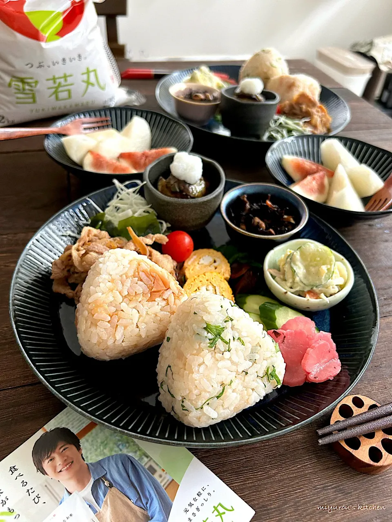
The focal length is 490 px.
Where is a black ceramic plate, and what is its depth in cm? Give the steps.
Position in the image: (138, 372)
Edges: (12, 325), (362, 372)
Size in pixels = √((362 − 12)² + (372 − 325)²) = 353 px
Actual size ≈ 24.9 cm
Depth = focal length × actual size ÷ size in pixels = 490 × 24.9 ÷ 353 = 34.6 cm
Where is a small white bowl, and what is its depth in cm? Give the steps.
Position in the image: (298, 298)
Edges: (264, 263), (345, 296)
Size in pixels = √((345 − 264)² + (296 − 263)²) = 87 px
Actual size ≈ 7.0 cm
Depth = focal length × actual size ÷ size in pixels = 490 × 7.0 ÷ 87 = 39.4 cm
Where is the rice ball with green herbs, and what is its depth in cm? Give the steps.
Position in the image: (215, 361)
Edges: (193, 426), (235, 305)
Size in pixels = √((235 − 193)² + (426 − 305)²) = 128 px
Actual size ≈ 8.2 cm
Depth = focal length × actual size ÷ size in pixels = 490 × 8.2 ÷ 128 = 31.4 cm
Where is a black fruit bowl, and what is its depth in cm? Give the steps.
Position in the image: (119, 120)
Edges: (45, 150), (188, 127)
Size in pixels = √((188 − 45)² + (150 − 127)²) = 145 px
Actual size ≈ 16.2 cm
Depth = focal length × actual size ÷ size in pixels = 490 × 16.2 ÷ 145 = 54.7 cm
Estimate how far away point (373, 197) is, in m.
0.498
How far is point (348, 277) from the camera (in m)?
0.402
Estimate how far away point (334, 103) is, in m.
0.685
